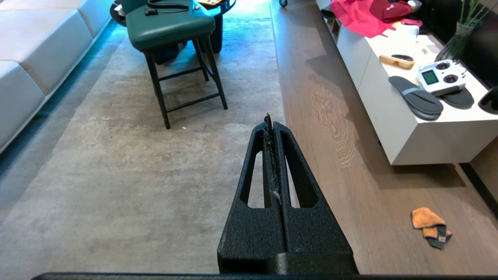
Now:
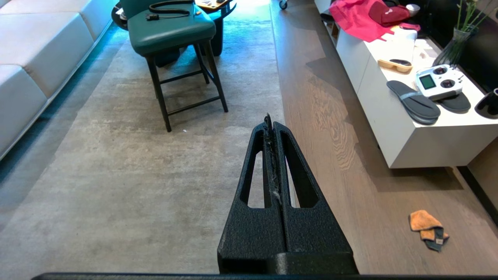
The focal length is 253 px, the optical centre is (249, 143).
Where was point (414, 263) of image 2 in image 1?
[416, 260]
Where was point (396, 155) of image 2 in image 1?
[398, 152]
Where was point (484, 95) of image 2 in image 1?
[487, 90]
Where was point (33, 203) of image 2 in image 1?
[30, 200]
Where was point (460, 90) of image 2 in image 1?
[463, 85]
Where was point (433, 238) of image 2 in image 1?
[436, 235]
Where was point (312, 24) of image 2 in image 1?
[312, 21]
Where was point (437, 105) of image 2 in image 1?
[440, 101]
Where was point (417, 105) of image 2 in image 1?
[419, 101]
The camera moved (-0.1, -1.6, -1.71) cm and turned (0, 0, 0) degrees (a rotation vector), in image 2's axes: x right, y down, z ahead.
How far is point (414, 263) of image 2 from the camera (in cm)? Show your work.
Match in image 1: (416, 260)
Lens distortion: small
Corrected for the turn = (416, 260) rotated by (0, 0, 0) degrees = (416, 260)
Shift in y = 260 - 263 = -3 px, too small to triangulate
Depth by eye ≈ 105.6 cm
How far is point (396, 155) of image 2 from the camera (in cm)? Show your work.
Match in image 1: (398, 152)
Lens distortion: small
Corrected for the turn = (398, 152) rotated by (0, 0, 0) degrees = (398, 152)
Shift in y = 152 - 155 = -3 px, too small to triangulate
Depth by eye ≈ 117.4 cm
